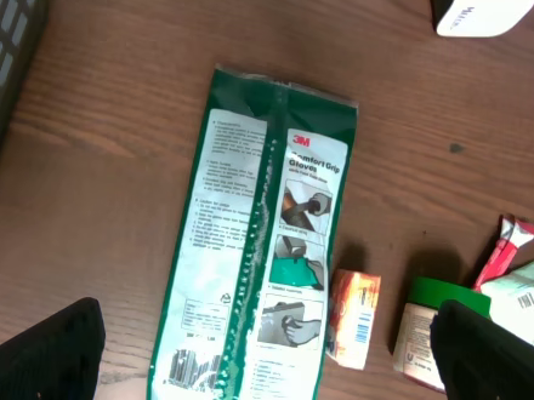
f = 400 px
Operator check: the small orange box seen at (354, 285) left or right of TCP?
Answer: right
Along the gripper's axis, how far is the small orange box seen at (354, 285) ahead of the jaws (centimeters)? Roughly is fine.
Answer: roughly 18 centimeters
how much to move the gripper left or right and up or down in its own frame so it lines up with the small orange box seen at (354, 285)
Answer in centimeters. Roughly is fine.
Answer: right 7 centimeters, down 15 centimeters
